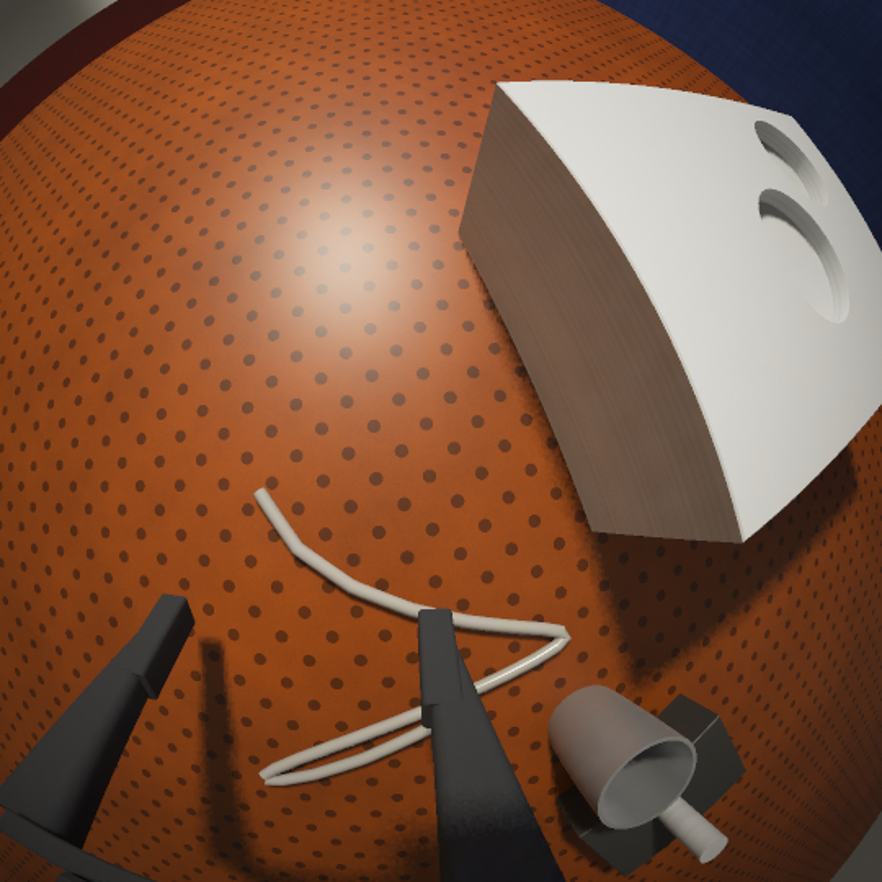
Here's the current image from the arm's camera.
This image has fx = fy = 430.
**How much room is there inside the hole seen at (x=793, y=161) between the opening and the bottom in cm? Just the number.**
1.1

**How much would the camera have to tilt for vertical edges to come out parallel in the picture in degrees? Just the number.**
79

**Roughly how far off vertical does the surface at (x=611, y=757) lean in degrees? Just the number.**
0

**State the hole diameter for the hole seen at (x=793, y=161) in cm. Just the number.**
4.5

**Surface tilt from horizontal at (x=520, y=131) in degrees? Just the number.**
90

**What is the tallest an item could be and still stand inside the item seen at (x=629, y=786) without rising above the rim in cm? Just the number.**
4.8

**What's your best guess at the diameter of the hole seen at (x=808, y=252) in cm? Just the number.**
5.1

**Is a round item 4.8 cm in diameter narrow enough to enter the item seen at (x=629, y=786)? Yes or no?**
No

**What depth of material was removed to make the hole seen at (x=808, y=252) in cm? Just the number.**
0.8

